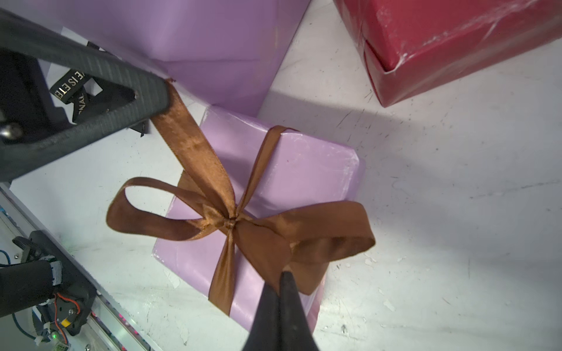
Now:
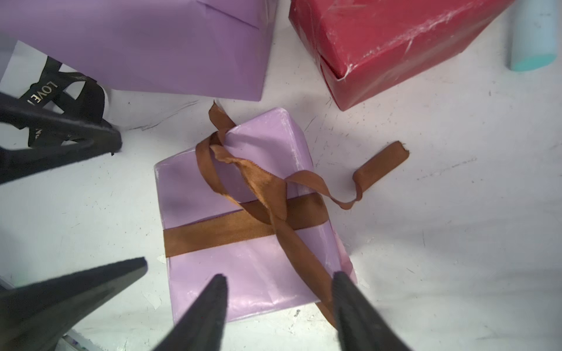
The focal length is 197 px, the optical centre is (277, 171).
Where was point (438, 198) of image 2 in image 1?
[496, 223]
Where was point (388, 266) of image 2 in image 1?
[420, 292]
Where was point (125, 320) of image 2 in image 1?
[148, 292]
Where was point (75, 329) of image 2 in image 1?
[107, 291]
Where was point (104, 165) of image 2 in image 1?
[135, 144]
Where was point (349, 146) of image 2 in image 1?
[388, 150]
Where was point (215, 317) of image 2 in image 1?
on the gripper
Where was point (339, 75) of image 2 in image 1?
[387, 67]
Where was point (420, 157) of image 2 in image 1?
[479, 171]
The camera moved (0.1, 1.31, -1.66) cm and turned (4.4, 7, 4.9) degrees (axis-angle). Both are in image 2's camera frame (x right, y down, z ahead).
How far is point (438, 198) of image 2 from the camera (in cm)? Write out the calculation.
Match in image 1: (496, 223)
Lens distortion: small
Corrected for the turn = (496, 223) rotated by (-4.4, -7, -4.9) degrees = (455, 216)
Disparity in y = 216 - 198 = 18 px
Pixels from centre = 216 - 171 = 45 px
Depth = (focal length × move down - pixels from centre × move ahead) / disparity = (197 × 1.31 - 45 × (-1.66)) / 18 = (258.07 - (-74.7)) / 18 = 332.77 / 18 = 18.5 cm
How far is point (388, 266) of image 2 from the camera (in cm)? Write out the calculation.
Match in image 1: (420, 292)
Lens distortion: small, but non-square pixels can throw off triangulation
Depth by eye ≈ 19.1 cm
